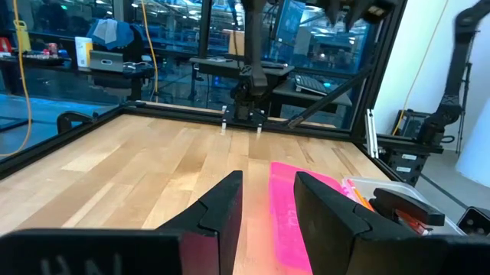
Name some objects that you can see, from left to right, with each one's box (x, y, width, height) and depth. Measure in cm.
- red can: [48, 43, 10, 14], 199.4 cm
- pink plastic tray: [270, 162, 88, 110], 31.3 cm
- black keyboard: [295, 75, 34, 20], 121.9 cm
- clear plastic bin: [342, 177, 124, 58], 47.4 cm
- black stapler: [369, 188, 76, 47], 37.6 cm

